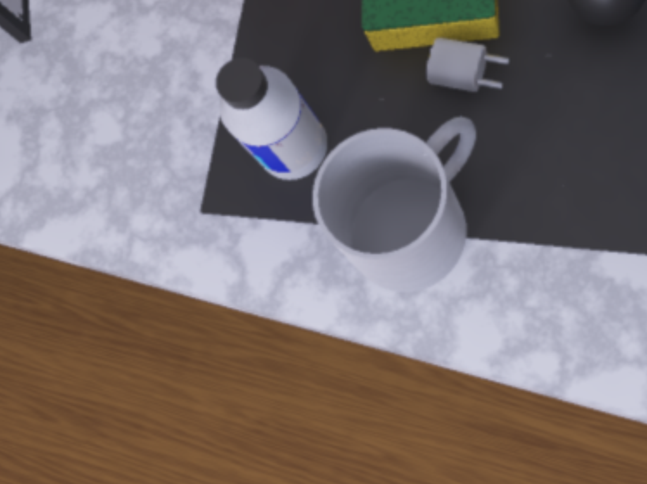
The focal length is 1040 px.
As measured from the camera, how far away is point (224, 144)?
76.8cm

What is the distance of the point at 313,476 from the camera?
5.310 ft

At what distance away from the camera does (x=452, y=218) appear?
64.3cm

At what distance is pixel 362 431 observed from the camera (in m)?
1.62
